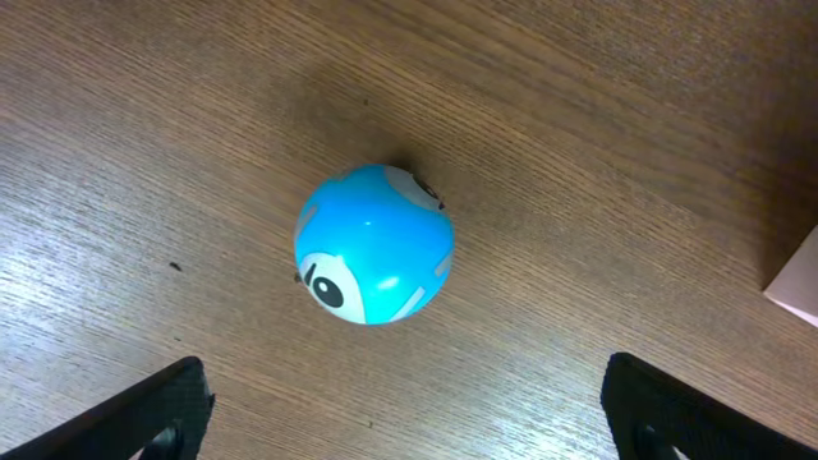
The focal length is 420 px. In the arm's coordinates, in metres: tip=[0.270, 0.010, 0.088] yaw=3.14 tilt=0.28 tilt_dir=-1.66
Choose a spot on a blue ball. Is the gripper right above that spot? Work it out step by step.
Blue ball: pixel (372, 243)
Going straight down, the gripper lands at: (404, 304)
Offset right in the picture ≈ -0.011 m
Offset up in the picture ≈ 0.022 m
Picture right, in the arm's axes = (cos(yaw), sin(yaw)) = (cos(3.14), sin(3.14)) = (-1.000, 0.002)
Picture up, in the arm's axes = (-sin(yaw), cos(yaw)) = (-0.002, -1.000)
Move = offset right × picture right + offset up × picture up = -0.011 × (-1.000, 0.002) + 0.022 × (-0.002, -1.000) = (0.011, -0.022) m
Target = tip + move = (0.270, 0.010) + (0.011, -0.022) = (0.281, -0.012) m
Distance to move = √(0.011² + (-0.022)²) = 0.025 m
Lined up (within 0.02 m)? 0.025 ≥ 0.02, so no
